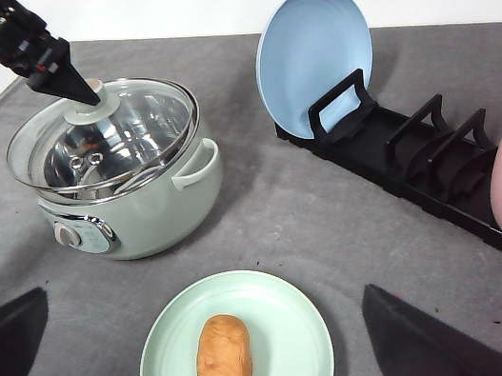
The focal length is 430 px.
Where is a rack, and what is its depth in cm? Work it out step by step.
Location: (435, 165)
Endpoints: (386, 191), (435, 95)
Apparent size = √((435 - 386)² + (191 - 95)²) = 108 px
Physical size ≈ 12.9 cm
Depth = focal length · physical size / apparent size = 430 · 12.9 / 108 = 51.4 cm
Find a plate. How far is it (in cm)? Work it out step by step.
Location: (291, 347)
Endpoints: (144, 348), (331, 348)
Apparent size = 331 - 144 = 187 px
Physical size ≈ 19.7 cm
Depth = focal length · physical size / apparent size = 430 · 19.7 / 187 = 45.3 cm
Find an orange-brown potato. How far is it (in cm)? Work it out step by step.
Location: (223, 354)
Endpoints: (197, 362), (251, 362)
Apparent size = 251 - 197 = 54 px
Physical size ≈ 5.2 cm
Depth = focal length · physical size / apparent size = 430 · 5.2 / 54 = 41.4 cm
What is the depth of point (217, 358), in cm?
41.5
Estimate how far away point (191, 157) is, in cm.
51.6
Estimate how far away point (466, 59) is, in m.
0.672
